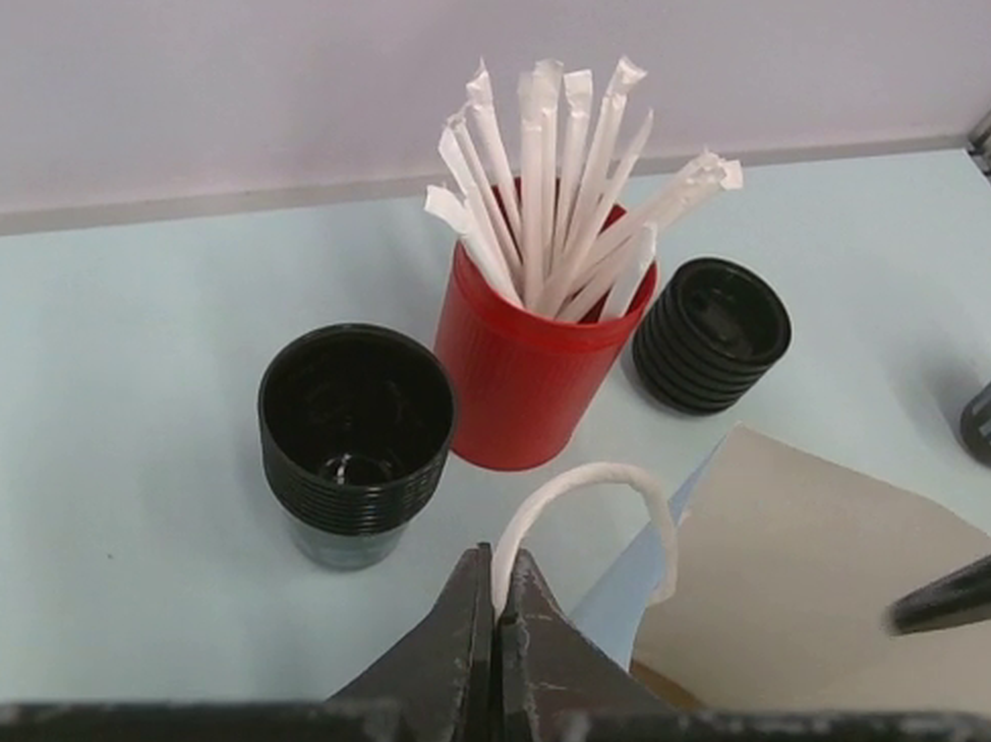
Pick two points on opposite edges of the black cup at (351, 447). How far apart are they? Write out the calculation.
True size ≈ 8.9 cm
Opposite edges: (263, 447), (448, 447)
Size in pixels = 448 - 263 = 185 px
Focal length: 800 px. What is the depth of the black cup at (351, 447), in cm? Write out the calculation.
Depth = focal length · true size / size in pixels = 800 · 8.9 / 185 = 38.5 cm
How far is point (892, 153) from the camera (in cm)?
79.7
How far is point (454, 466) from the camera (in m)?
0.514
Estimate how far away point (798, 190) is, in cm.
72.2
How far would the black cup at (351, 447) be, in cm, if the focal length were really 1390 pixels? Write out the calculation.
Depth = focal length · true size / size in pixels = 1390 · 8.9 / 185 = 66.9 cm
